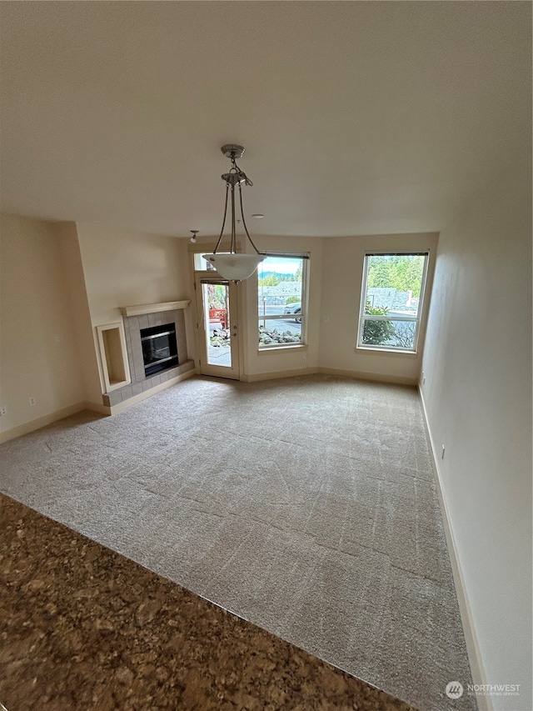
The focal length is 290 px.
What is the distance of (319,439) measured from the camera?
333 centimetres

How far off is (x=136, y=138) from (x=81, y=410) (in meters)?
3.71

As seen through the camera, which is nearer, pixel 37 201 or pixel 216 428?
pixel 37 201

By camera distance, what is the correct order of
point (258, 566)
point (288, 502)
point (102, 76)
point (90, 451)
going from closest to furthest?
point (102, 76) < point (258, 566) < point (288, 502) < point (90, 451)

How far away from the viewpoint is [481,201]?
210 cm

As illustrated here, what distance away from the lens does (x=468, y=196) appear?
229cm

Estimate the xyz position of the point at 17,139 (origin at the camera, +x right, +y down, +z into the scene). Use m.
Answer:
(-1.17, -1.01, 1.38)

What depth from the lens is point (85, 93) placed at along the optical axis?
106 cm

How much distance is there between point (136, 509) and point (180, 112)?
101 inches

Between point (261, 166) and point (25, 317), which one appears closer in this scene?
point (261, 166)

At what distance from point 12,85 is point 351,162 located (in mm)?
1500

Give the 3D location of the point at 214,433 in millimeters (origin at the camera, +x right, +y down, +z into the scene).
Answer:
(-614, 914, 3461)

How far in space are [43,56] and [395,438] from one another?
3728mm

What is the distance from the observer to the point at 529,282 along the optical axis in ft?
4.33

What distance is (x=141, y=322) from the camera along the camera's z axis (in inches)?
172

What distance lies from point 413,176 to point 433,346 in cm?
232

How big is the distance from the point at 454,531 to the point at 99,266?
441 cm

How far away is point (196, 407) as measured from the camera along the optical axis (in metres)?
4.15

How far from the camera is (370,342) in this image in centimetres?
510

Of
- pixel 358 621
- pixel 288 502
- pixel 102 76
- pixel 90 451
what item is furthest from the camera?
pixel 90 451

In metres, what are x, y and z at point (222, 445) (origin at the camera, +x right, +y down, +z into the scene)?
(-0.48, 0.98, 3.20)

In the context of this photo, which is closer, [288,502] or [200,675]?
[200,675]

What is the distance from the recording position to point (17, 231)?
315 centimetres
